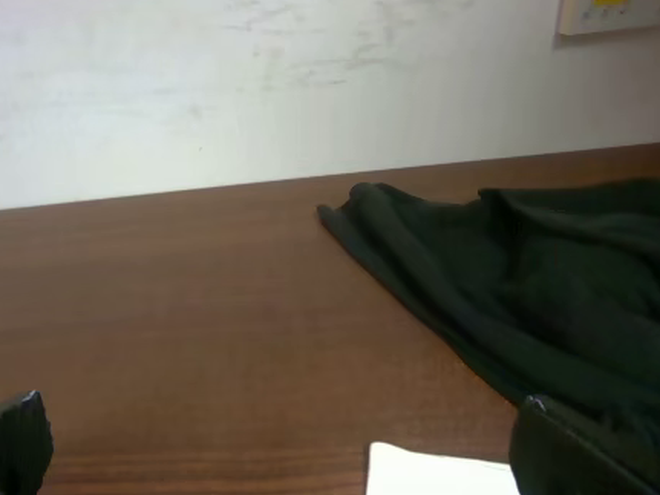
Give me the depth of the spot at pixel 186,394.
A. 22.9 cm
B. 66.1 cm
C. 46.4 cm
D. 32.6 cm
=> D
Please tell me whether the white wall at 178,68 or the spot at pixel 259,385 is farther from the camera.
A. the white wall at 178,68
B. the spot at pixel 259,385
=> A
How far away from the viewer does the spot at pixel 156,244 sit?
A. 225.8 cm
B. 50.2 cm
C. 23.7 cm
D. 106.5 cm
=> B
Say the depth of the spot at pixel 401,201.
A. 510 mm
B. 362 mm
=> A
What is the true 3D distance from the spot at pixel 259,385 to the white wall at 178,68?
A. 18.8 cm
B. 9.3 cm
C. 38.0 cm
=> C
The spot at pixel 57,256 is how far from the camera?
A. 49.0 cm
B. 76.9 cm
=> A
